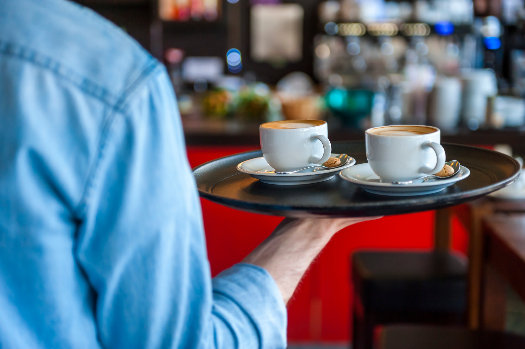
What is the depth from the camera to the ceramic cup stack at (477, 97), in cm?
282.3
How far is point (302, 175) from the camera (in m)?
1.366
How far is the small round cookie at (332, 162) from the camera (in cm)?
140.1
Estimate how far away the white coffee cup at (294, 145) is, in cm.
138.3
